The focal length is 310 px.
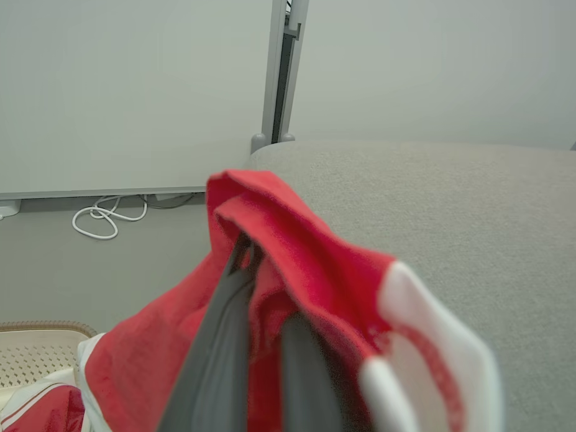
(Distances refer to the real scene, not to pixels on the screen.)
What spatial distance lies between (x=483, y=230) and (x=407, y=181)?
4.39 inches

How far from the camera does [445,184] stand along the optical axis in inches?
16.83

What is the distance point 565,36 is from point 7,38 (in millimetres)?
1331

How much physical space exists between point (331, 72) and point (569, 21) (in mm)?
656

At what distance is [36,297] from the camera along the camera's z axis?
23.44 inches

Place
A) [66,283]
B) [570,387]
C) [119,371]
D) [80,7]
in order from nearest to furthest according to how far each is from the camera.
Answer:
[119,371], [570,387], [80,7], [66,283]

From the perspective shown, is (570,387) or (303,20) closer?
(570,387)

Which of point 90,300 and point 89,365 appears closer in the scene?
point 89,365

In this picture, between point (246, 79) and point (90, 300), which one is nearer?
point (90, 300)

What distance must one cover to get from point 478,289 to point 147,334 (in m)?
0.283

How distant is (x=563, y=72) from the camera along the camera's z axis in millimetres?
879

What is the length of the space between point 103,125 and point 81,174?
0.509ft

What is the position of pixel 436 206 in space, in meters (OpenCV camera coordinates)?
(0.180, -0.012, 0.379)

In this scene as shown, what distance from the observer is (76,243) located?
28.49 inches

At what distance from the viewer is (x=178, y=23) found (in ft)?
1.953

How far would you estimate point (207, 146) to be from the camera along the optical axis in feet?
2.564

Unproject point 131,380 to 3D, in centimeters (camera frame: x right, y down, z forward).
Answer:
(-7.7, 8.1, 14.3)

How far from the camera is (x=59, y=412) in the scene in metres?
0.363

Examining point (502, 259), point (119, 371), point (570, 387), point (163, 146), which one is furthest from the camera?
point (163, 146)

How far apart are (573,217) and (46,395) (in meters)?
0.739

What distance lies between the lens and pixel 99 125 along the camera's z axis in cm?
67.8

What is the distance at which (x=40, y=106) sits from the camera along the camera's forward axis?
0.619m

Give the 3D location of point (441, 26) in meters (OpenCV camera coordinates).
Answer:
(0.364, -0.450, 0.721)
